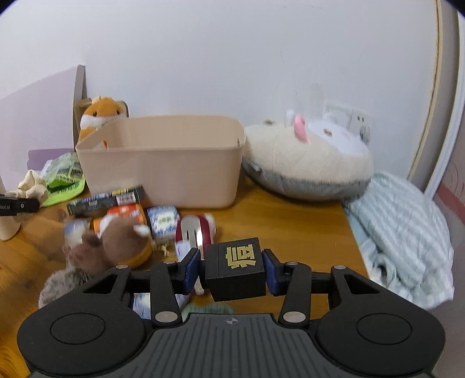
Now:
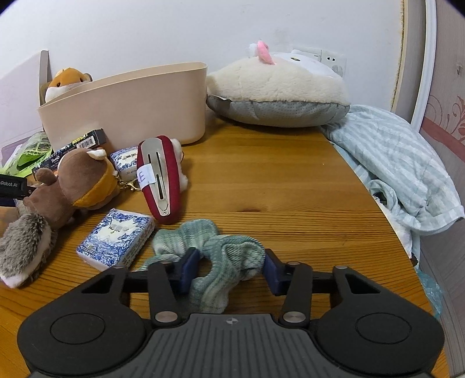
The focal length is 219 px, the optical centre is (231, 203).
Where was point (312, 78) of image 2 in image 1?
[340, 160]
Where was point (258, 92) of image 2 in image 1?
[290, 169]
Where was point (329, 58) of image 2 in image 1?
[359, 118]
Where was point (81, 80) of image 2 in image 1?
[118, 112]
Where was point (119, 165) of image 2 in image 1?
[155, 228]
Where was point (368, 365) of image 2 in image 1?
on the gripper
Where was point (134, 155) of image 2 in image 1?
[170, 220]
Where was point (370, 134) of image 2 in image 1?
[385, 207]
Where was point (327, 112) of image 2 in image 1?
[349, 190]
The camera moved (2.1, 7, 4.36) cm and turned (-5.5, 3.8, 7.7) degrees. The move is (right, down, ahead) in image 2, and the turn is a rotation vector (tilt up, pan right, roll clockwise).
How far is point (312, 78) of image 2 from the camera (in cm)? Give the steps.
In image 1: (340, 160)
Lens distortion: too large to triangulate
Depth by eye ≈ 28.8 cm
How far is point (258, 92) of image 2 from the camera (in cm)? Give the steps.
In image 1: (290, 169)
Lens distortion: too large to triangulate
Depth by eye ≈ 30.1 cm
